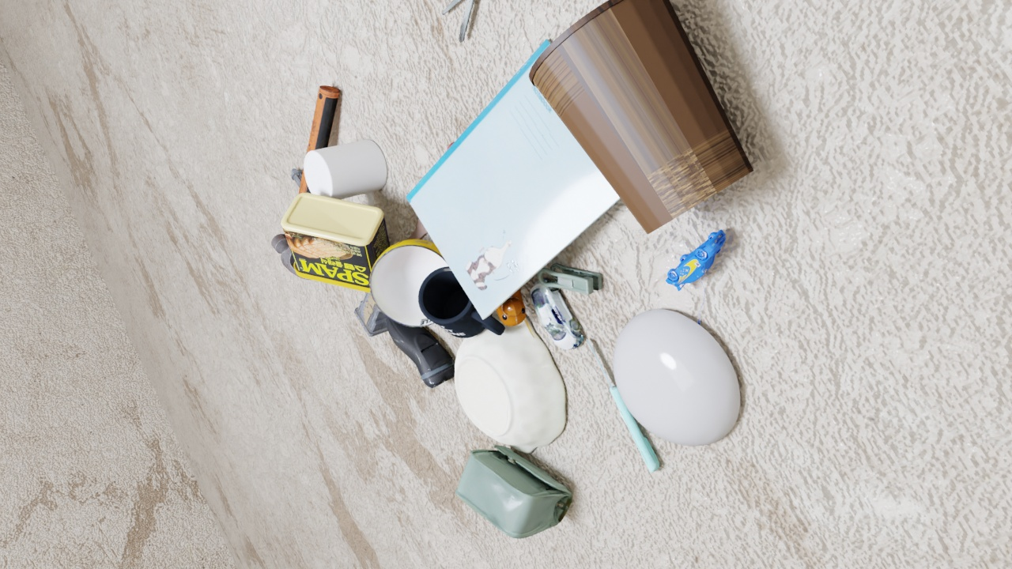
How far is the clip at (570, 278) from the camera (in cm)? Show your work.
Opposite edges: (539, 272), (602, 287)
Real size ~ 7.2 cm
Size in pixels = sqrt((602 - 539)**2 + (287 - 272)**2) = 65 px
Focal length ~ 730 px
Depth = focal length * real size / size in pixels = 730 * 7.2 / 65 = 80.9 cm
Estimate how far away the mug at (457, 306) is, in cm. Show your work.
Opposite edges: (436, 269), (498, 334)
Real size ~ 11.0 cm
Size in pixels = sqrt((498 - 436)**2 + (334 - 269)**2) = 90 px
Depth = focal length * real size / size in pixels = 730 * 11.0 / 90 = 89.2 cm
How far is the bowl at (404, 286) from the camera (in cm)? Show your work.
Opposite edges: (409, 239), (409, 326)
Real size ~ 11.8 cm
Size in pixels = 326 - 239 = 87 px
Depth = focal length * real size / size in pixels = 730 * 11.8 / 87 = 99.0 cm
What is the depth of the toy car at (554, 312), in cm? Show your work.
Opposite edges: (537, 283), (573, 348)
Real size ~ 8.6 cm
Size in pixels = sqrt((573 - 537)**2 + (348 - 283)**2) = 74 px
Depth = focal length * real size / size in pixels = 730 * 8.6 / 74 = 84.8 cm
